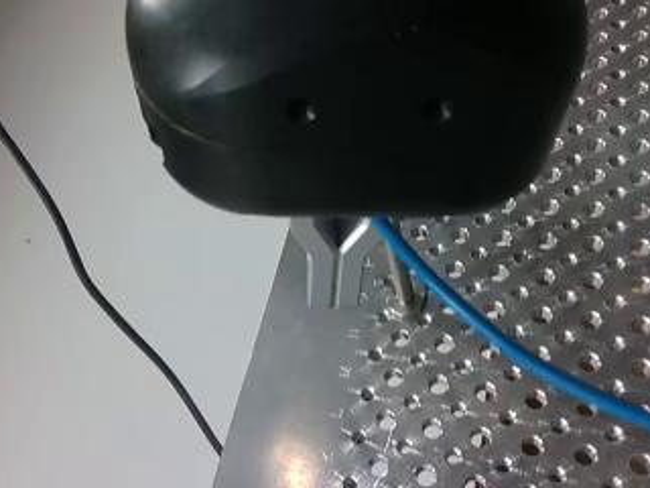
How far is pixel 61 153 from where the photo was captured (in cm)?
141.2

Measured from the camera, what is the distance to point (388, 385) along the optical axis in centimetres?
28.3

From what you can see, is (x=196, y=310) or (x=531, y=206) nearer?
(x=531, y=206)

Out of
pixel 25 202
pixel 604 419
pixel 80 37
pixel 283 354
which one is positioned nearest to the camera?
pixel 604 419

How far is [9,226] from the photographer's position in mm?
1343

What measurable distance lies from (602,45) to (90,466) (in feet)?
3.13

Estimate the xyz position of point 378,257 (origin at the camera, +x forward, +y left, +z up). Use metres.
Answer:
(0.321, -0.028, -0.007)

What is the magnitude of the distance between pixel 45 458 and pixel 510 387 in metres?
0.97

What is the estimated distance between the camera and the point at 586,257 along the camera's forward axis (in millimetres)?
296

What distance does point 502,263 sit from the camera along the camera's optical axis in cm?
30.4

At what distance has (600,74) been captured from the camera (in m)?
0.35

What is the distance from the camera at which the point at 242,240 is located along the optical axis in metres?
1.17

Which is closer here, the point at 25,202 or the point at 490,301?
the point at 490,301

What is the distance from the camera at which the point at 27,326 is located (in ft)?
3.87

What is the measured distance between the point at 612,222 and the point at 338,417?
0.523ft

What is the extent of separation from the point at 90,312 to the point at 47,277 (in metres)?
0.15

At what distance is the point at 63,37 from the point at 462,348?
1.69 metres

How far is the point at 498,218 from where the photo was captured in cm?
31.8

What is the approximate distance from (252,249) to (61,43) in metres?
0.93

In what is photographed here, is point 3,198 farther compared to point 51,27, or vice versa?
point 51,27

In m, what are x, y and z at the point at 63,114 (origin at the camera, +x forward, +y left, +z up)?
(1.483, 0.635, 0.314)

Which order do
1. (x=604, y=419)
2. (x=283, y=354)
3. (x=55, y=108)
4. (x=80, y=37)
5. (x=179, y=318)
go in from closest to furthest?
(x=604, y=419)
(x=283, y=354)
(x=179, y=318)
(x=55, y=108)
(x=80, y=37)

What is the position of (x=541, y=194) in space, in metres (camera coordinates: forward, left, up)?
(0.320, -0.109, 0.025)
